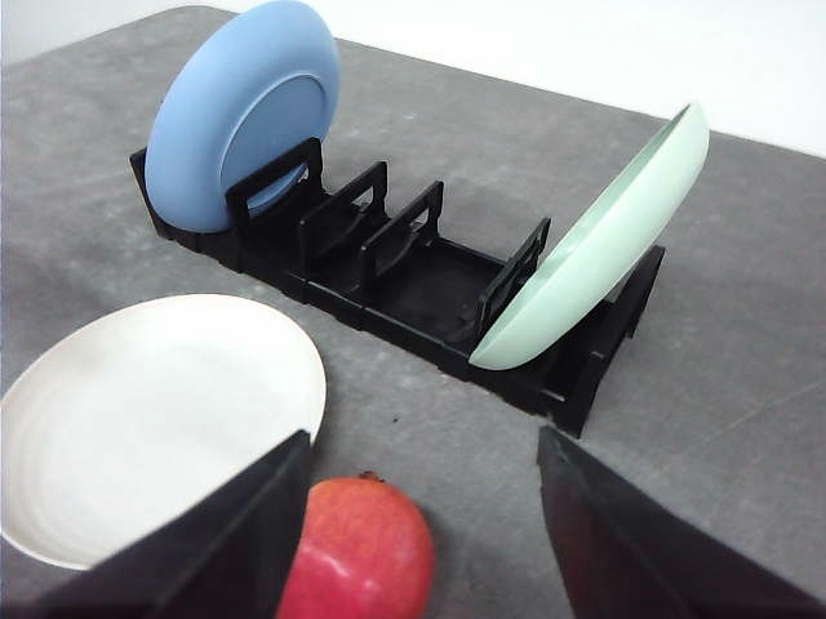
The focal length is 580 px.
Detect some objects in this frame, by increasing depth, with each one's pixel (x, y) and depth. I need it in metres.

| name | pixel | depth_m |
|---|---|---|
| red pomegranate | [365, 550] | 0.251 |
| light green plate | [625, 221] | 0.265 |
| white plate | [138, 414] | 0.385 |
| blue plate | [266, 83] | 0.394 |
| black dish rack | [395, 279] | 0.467 |

